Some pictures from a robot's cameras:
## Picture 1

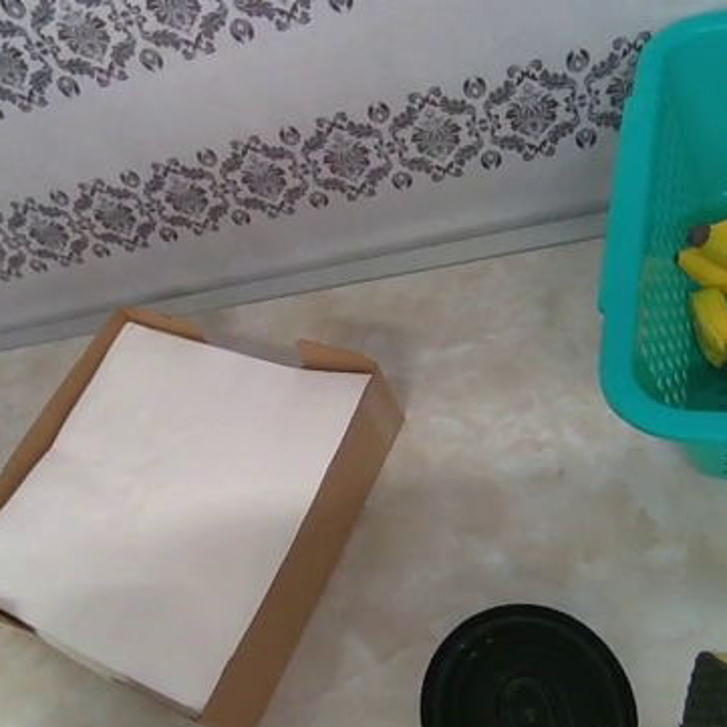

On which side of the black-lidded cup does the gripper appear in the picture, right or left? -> left
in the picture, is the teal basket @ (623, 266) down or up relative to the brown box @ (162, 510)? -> up
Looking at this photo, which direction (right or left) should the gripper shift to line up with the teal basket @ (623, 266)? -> right
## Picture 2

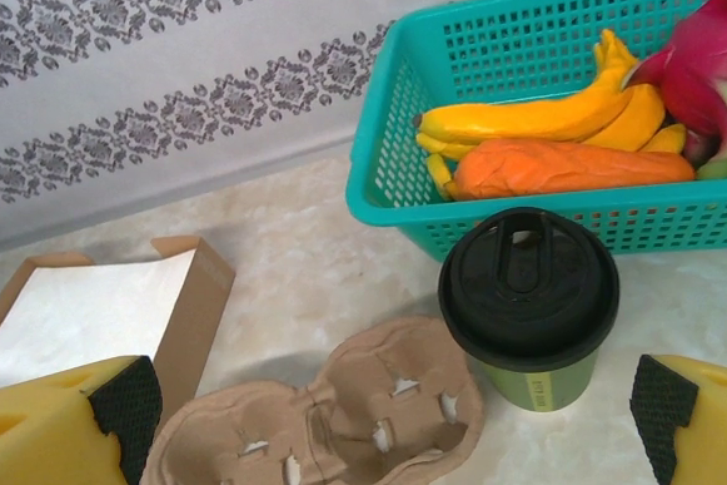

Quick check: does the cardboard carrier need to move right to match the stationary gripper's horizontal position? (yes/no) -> yes
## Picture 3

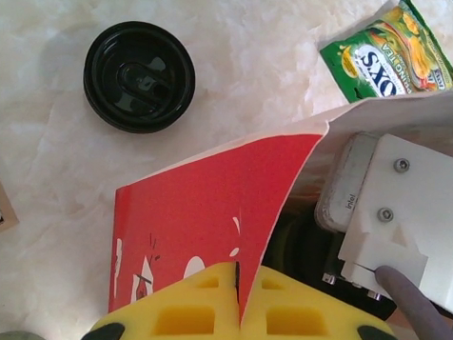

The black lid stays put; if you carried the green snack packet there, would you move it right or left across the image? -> left
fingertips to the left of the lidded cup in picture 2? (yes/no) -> yes
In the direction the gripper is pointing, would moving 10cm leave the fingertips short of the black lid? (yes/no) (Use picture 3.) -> yes
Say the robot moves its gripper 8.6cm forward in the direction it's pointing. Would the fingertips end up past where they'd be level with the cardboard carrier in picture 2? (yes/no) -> no
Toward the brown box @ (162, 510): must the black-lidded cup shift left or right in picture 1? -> left
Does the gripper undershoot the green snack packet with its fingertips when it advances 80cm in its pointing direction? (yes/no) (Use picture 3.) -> no
